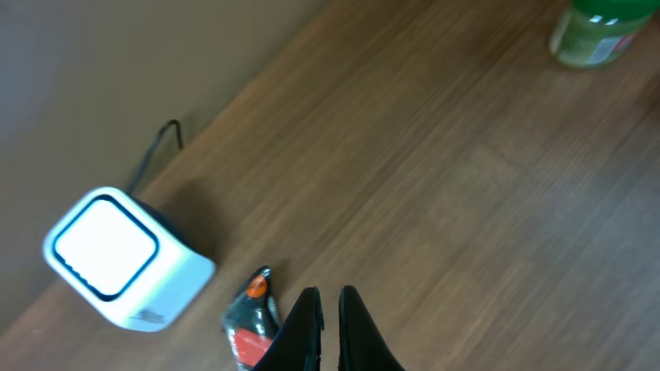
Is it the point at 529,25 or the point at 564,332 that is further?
the point at 529,25

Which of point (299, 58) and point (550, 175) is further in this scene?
point (299, 58)

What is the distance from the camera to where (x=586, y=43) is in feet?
1.04

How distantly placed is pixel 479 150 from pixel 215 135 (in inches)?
12.35

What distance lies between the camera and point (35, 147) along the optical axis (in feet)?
1.04

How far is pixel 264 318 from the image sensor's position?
0.30 metres

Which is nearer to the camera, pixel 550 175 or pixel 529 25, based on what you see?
pixel 550 175

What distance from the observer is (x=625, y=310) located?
261 mm

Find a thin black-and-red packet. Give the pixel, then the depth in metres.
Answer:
[253, 322], 0.296 metres

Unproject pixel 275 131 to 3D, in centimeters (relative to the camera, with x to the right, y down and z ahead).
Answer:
(-6.7, -6.7, 40.8)

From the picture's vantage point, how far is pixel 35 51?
0.28 metres

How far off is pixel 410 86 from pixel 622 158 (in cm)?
21.4

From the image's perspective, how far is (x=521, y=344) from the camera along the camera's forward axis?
26.9cm

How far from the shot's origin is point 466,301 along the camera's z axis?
29.0cm

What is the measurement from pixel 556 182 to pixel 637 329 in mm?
128

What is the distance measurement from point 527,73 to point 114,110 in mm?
445

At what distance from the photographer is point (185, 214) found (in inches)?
15.45

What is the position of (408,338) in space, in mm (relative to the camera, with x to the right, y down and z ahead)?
(68, 133, 290)
